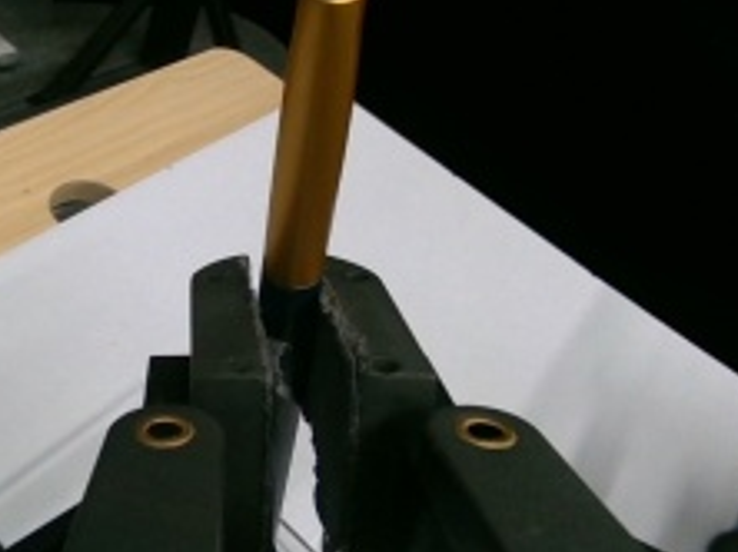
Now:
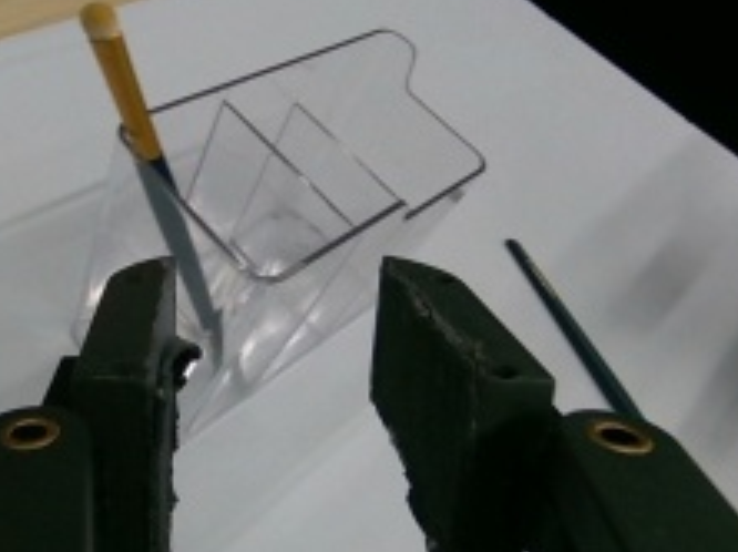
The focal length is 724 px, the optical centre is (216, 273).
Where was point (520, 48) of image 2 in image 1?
[428, 218]
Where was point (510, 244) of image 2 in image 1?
hidden
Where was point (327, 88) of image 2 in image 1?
hidden
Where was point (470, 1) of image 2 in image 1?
[377, 171]
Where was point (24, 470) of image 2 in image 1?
on the gripper
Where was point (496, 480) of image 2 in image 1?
on the gripper
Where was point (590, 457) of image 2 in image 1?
on the gripper
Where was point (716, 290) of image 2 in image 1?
[637, 477]
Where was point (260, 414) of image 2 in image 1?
out of view
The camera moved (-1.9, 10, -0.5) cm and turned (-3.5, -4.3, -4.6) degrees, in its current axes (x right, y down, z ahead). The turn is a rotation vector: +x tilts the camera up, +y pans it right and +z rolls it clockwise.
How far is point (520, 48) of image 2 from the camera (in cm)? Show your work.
Match in image 1: (428, 218)
Lens distortion: small
Without the rotation = (428, 218) rotated by (3.5, 4.3, 4.6) degrees = (496, 191)
Shift in y = 191 − 48 = 143 px
Pixels from centre = 191 − 273 = -82 px
Depth = (focal length × move down − pixels from centre × move ahead) / shift = (724 × 10 − (-82) × (-0.5)) / 143 = (7240 − 41) / 143 = 7199 / 143 = 50.3 cm
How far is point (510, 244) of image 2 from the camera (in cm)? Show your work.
Match in image 1: hidden, so can't triangulate
Depth ≈ 36.5 cm
